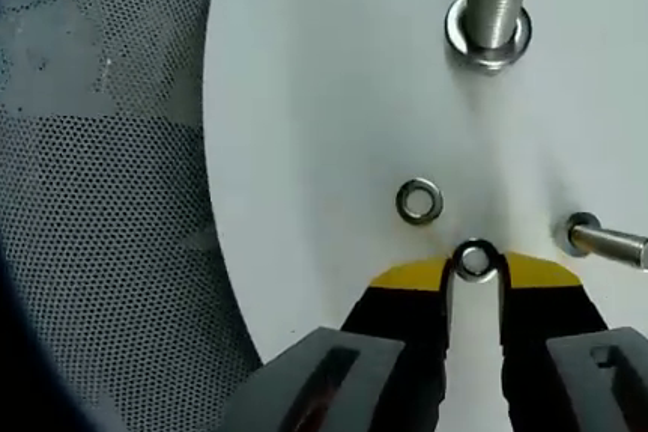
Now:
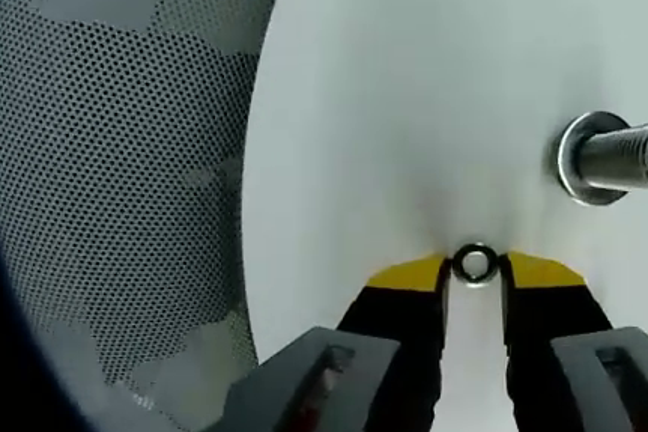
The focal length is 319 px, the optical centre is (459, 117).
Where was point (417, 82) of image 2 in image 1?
[325, 36]
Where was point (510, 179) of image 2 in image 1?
[423, 80]
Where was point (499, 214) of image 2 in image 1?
[424, 112]
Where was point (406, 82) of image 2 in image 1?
[317, 39]
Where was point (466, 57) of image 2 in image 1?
[359, 4]
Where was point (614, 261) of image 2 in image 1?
[558, 123]
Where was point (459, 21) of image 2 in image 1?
out of view
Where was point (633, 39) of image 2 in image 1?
out of view
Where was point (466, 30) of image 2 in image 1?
out of view
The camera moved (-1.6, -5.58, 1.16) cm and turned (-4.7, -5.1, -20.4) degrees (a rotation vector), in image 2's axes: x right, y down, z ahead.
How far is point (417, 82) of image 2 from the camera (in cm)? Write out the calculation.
Same point in image 1: (325, 36)
Lens distortion: too large to triangulate
Depth by eye ≈ 13.5 cm
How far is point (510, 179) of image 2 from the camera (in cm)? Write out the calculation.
Same point in image 1: (423, 80)
Lens distortion: small
Corrected for the turn = (423, 80) rotated by (4.7, 5.1, 20.4) degrees = (471, 49)
Parallax in y = 49 - 179 = -130 px
Pixels from centre = 49 - 117 = -68 px
Depth = (focal length × move down - pixels from centre × move ahead) / parallax = (319 × (-5.58) - (-68) × 1.16) / (-130) = (-1780.02 - (-78.88)) / (-130) = -1701.14 / (-130) = 13.1 cm
